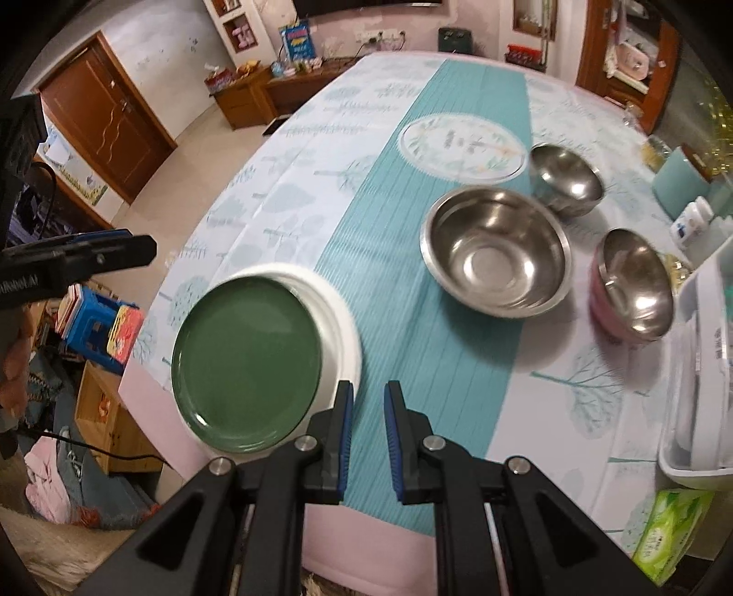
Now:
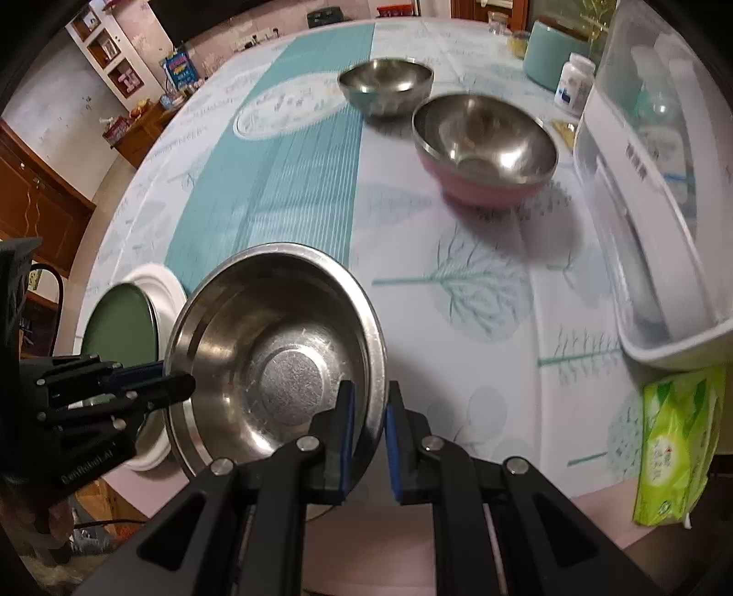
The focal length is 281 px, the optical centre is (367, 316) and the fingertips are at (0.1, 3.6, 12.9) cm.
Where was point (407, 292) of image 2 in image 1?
[551, 387]
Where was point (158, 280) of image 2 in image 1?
[318, 294]
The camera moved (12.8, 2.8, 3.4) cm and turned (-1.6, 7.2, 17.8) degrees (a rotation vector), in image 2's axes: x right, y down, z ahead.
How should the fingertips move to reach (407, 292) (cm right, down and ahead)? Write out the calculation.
Same point in image 1: (551, 387)
Lens distortion: too large to triangulate
Depth ≈ 20.7 cm
Right of the camera = (x - centre x) · depth / focal length = (407 - 367) · 20.7 / 281 = 2.9 cm
Down from the camera = (y - centre y) · depth / focal length = (292 - 316) · 20.7 / 281 = -1.8 cm
Offset = (right, down, depth) - fingertips = (2.9, -1.8, 20.7) - (0.1, 3.6, 12.9) = (2.8, -5.4, 7.8) cm
Between the fingers? no
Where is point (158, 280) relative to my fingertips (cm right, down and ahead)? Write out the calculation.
Same point in image 1: (318, 294)
Lens distortion: too large to triangulate
Depth ≈ 23.5 cm
Right of the camera ≈ -22.1 cm
Down from the camera ≈ -3.8 cm
Offset = (right, down, depth) - fingertips = (-22.1, -3.8, 23.5) - (0.1, 3.6, 12.9) = (-22.2, -7.4, 10.6) cm
Between the fingers? no
